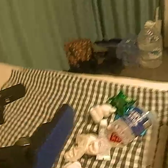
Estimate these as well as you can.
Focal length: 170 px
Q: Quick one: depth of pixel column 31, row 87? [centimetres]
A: 68.0 cm.
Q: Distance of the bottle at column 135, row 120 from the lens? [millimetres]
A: 376 mm.
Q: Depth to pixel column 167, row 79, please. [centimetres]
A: 143.6 cm.
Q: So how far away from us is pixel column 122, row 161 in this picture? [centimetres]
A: 36.5 cm.
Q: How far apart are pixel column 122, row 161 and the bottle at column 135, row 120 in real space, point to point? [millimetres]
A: 102 mm.
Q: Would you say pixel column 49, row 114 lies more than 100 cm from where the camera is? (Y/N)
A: N.
